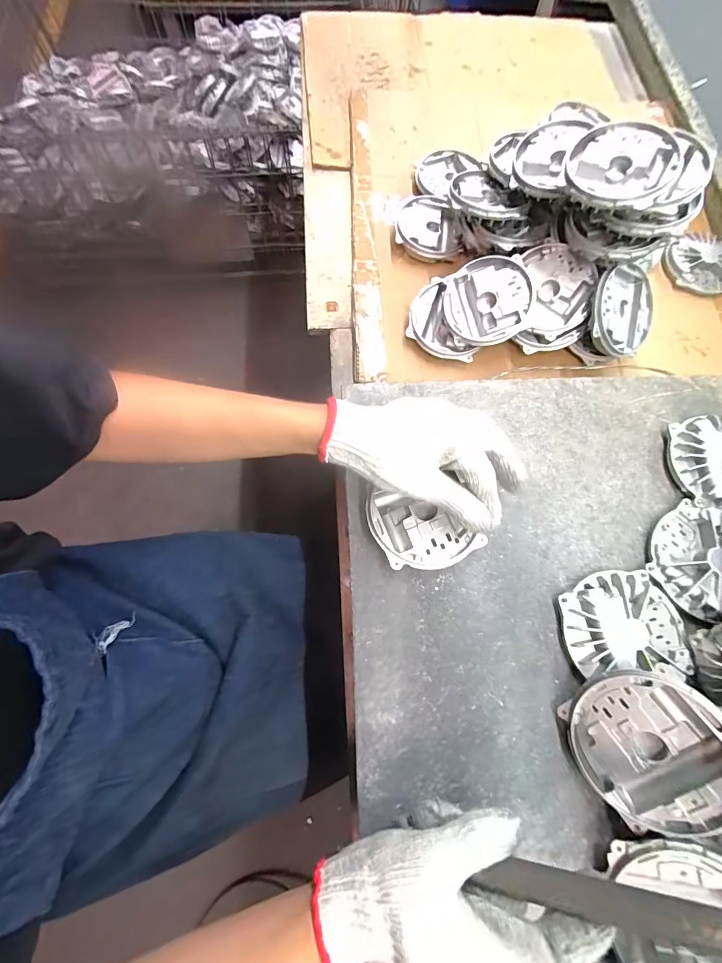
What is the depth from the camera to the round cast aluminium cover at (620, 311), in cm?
49.6
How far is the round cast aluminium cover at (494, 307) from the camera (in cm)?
50.1
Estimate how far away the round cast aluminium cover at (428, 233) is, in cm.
58.6
